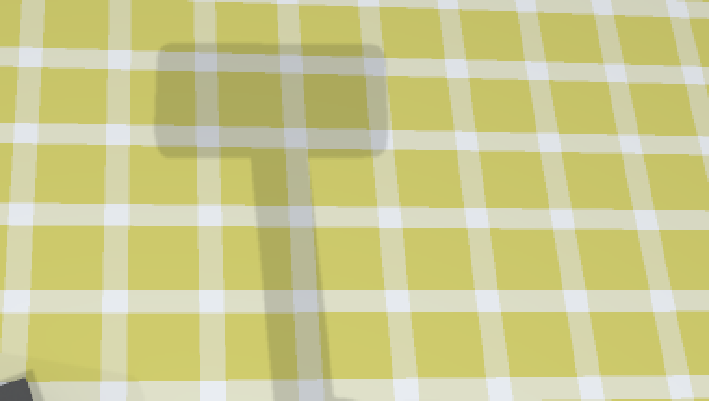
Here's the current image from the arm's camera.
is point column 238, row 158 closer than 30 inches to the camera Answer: Yep.
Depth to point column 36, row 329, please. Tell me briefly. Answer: Close to 12.1 inches.
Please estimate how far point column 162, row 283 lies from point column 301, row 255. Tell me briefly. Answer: It comes to 1.8 inches.
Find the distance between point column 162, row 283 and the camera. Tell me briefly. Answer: Around 12.6 inches.
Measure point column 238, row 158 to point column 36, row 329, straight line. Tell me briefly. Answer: I get 3.4 inches.
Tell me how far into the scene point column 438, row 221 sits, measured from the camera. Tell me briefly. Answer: Maybe 13.7 inches.
